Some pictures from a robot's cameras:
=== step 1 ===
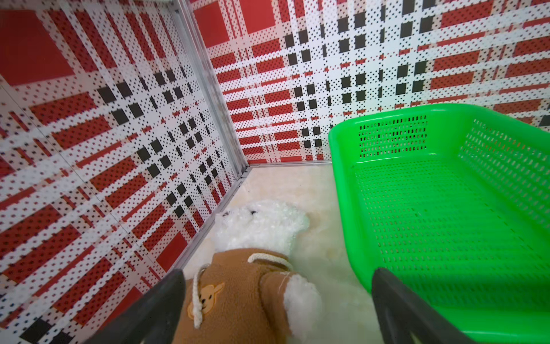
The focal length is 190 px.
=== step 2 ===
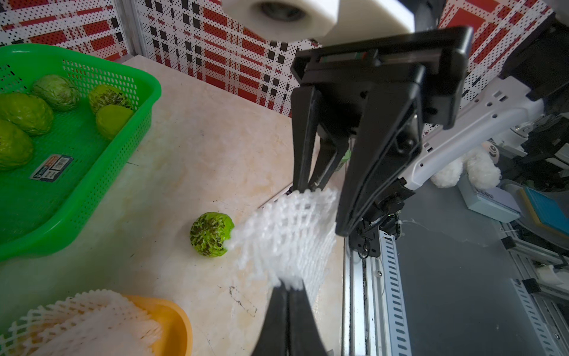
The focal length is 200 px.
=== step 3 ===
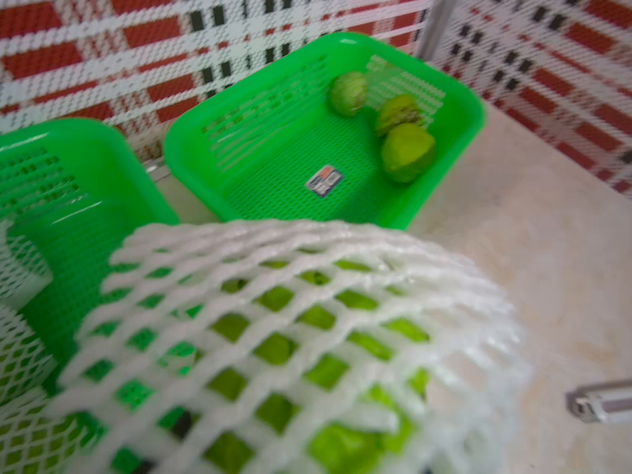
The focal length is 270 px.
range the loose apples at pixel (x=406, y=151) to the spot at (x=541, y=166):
0.293 meters
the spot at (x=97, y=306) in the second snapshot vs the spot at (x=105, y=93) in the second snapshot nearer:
the spot at (x=97, y=306) in the second snapshot
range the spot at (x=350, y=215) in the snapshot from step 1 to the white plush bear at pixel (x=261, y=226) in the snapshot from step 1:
0.110 meters
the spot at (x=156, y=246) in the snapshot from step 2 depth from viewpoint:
0.334 meters
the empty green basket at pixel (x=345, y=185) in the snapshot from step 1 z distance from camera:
0.261 meters
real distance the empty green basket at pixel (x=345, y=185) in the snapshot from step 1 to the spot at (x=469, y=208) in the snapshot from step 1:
0.205 meters
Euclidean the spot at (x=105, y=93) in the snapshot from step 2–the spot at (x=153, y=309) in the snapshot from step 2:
0.393 meters
